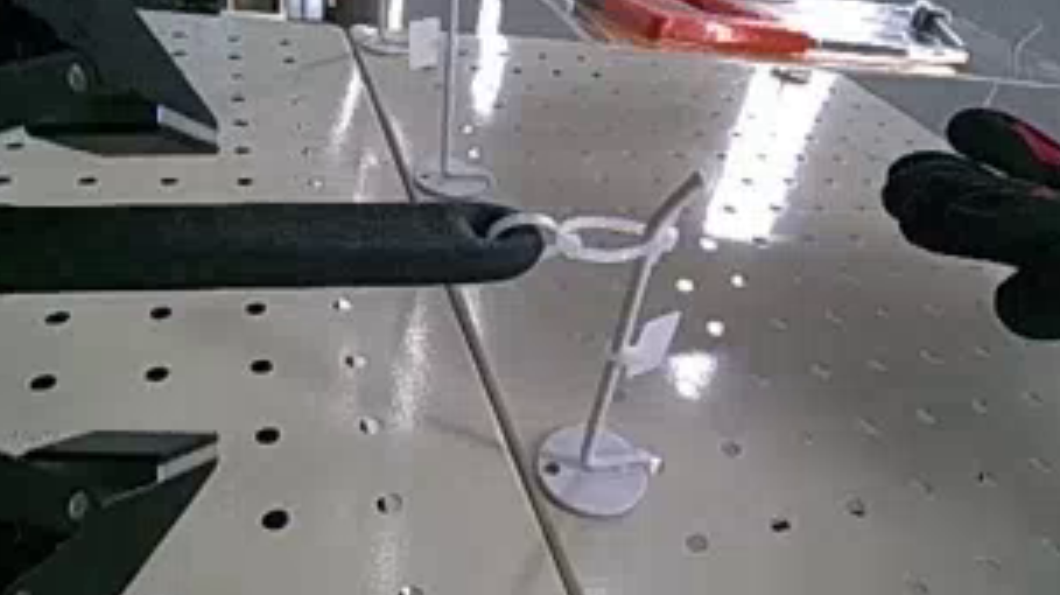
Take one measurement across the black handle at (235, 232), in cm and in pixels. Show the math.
Real size ≈ 1.4 cm
Edge pixels: (235, 284), (236, 204)
Size in the image = √((236 - 235)² + (284 - 204)²) = 80 px
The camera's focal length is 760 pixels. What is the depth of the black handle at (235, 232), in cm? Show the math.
Distance from the camera = focal length · real size / size in the image = 760 · 1.4 / 80 = 13.3 cm
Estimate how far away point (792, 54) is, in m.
0.333
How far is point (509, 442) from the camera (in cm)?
23.1
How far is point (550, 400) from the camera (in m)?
0.247
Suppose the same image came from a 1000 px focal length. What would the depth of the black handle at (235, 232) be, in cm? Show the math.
Distance from the camera = focal length · real size / size in the image = 1000 · 1.4 / 80 = 17.5 cm
